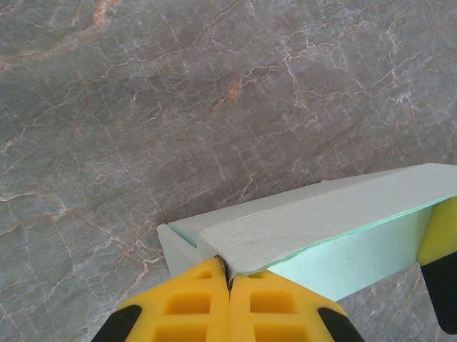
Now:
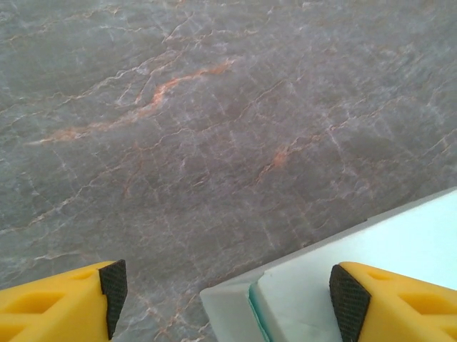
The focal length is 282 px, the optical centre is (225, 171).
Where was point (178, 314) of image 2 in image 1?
[138, 241]
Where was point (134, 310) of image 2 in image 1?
[98, 240]
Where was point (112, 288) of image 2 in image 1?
on the gripper
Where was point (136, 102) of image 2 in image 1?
[72, 24]
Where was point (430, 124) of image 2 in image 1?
[384, 54]
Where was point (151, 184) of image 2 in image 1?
[101, 122]
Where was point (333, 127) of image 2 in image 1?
[290, 56]
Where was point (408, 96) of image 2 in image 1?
[370, 21]
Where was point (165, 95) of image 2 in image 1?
[107, 15]
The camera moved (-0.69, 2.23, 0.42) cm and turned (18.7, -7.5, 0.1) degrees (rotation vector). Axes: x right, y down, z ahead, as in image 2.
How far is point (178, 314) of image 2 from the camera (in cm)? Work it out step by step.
In image 1: (138, 241)
Lens distortion: small
Corrected for the turn = (138, 241) rotated by (-18.7, 7.5, -0.1) degrees = (168, 347)
Shift in y = 347 − 314 = 33 px
Pixels from centre = 347 − 171 = 176 px
Depth = (focal length × move down − pixels from centre × move ahead) ÷ shift = (282 × 2.23 − 176 × 0.42) ÷ 33 = (628.86 − 73.92) ÷ 33 = 554.94 ÷ 33 = 16.8 cm
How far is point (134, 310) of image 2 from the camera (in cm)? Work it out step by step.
In image 1: (98, 240)
Lens distortion: small
Corrected for the turn = (98, 240) rotated by (-18.7, 7.5, -0.1) degrees = (126, 344)
Shift in y = 344 − 310 = 34 px
Pixels from centre = 344 − 171 = 173 px
Depth = (focal length × move down − pixels from centre × move ahead) ÷ shift = (282 × 2.23 − 173 × 0.42) ÷ 34 = (628.86 − 72.66) ÷ 34 = 556.2 ÷ 34 = 16.4 cm
